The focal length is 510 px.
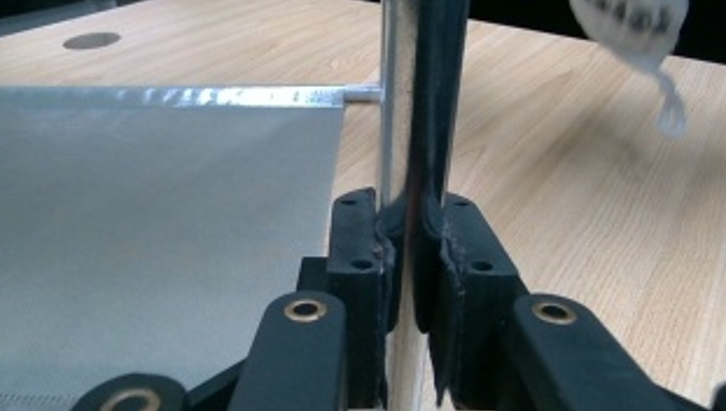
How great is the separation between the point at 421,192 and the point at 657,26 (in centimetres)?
21.4

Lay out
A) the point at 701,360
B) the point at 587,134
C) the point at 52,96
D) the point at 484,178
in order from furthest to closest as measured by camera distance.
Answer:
1. the point at 52,96
2. the point at 587,134
3. the point at 484,178
4. the point at 701,360

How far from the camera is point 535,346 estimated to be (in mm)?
65

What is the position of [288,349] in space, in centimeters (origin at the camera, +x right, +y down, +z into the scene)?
(-0.9, 1.8, 6.3)

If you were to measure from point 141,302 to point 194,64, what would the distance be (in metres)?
0.264

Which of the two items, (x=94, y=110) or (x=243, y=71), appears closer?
(x=94, y=110)

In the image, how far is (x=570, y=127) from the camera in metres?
0.318

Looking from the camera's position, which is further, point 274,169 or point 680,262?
point 274,169

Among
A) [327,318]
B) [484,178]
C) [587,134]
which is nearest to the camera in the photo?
[327,318]

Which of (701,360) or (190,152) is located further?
(190,152)

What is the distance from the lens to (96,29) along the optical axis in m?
0.493

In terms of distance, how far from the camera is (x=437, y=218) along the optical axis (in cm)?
8.7

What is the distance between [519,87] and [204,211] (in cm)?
24.2

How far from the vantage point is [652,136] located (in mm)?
309

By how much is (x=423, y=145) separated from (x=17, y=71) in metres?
0.446

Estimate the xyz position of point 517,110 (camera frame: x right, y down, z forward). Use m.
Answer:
(0.102, -0.063, 0.337)

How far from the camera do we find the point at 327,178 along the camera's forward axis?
0.887 ft

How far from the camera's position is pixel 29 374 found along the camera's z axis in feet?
0.561

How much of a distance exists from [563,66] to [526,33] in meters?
0.085

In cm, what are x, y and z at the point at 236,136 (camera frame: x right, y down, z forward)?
(-7.7, -4.2, 30.8)

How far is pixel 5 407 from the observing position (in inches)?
6.33

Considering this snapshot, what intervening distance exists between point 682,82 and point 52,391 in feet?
1.397

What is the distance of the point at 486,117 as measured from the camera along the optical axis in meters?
0.329
